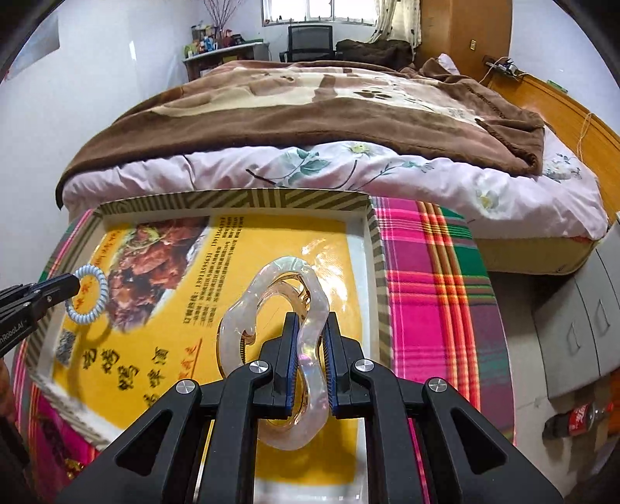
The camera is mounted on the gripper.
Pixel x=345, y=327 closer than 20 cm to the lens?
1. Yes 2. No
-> 1
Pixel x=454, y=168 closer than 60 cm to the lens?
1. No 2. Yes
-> 2
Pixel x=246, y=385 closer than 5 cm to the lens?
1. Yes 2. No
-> 2
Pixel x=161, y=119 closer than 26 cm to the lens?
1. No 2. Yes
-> 1
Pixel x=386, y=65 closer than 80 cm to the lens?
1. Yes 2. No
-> 2
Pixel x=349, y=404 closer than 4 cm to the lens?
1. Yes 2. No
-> 2
